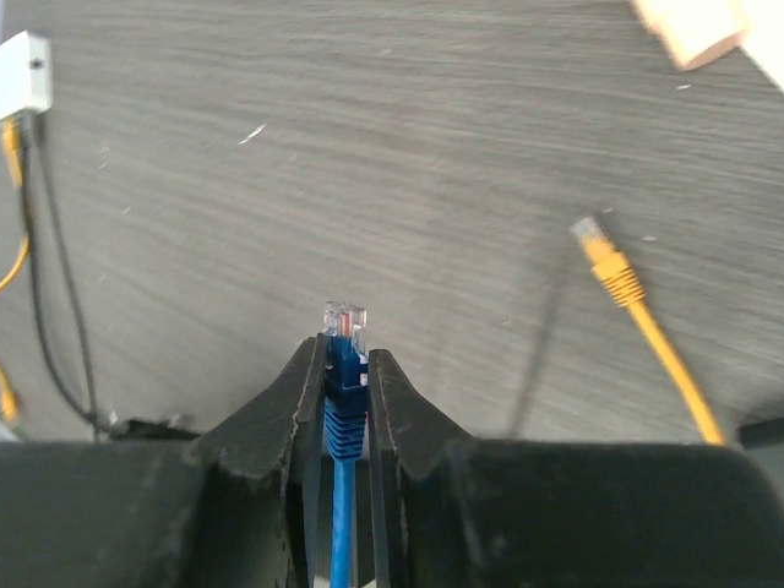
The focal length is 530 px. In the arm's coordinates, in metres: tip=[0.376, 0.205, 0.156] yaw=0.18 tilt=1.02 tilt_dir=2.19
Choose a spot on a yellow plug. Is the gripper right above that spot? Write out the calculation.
Yellow plug: pixel (613, 270)
Where the gripper would land: (514, 329)
Offset right in the image ≈ 0.048 m
Offset up in the image ≈ 0.028 m
Image right, in the arm's axes = (cos(yaw), sin(yaw)) = (cos(0.18), sin(0.18)) = (0.984, 0.179)
Image up, in the arm's axes = (-sin(yaw), cos(yaw)) = (-0.179, 0.984)
Move = offset right * image right + offset up * image up = 0.048 * (0.984, 0.179) + 0.028 * (-0.179, 0.984) = (0.042, 0.036) m
Goal = tip + move = (0.376, 0.205) + (0.042, 0.036) = (0.418, 0.241) m
Distance to move = sqrt(0.042^2 + 0.036^2) = 0.055 m
Lined up (within 0.02 m)? 0.055 >= 0.02, so no
